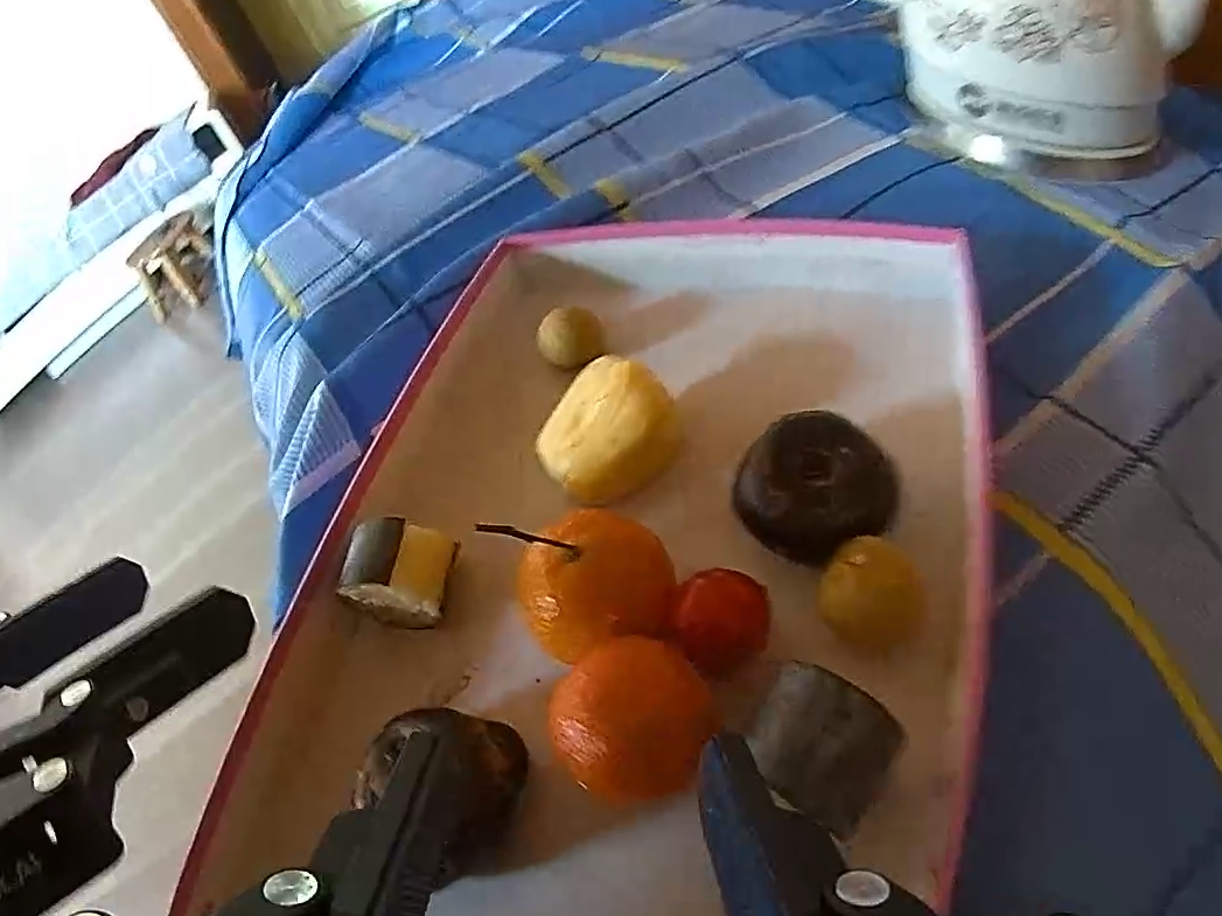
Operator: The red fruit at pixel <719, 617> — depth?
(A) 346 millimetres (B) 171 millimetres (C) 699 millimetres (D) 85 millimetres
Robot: B
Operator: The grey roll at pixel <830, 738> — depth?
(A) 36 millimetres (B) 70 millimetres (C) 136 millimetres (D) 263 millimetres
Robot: C
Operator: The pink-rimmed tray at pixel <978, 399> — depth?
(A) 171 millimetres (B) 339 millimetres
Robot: A
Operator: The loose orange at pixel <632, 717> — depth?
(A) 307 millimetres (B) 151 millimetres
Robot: B
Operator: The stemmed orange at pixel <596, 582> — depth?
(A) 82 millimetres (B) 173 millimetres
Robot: B
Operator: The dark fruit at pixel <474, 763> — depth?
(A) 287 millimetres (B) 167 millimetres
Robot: B
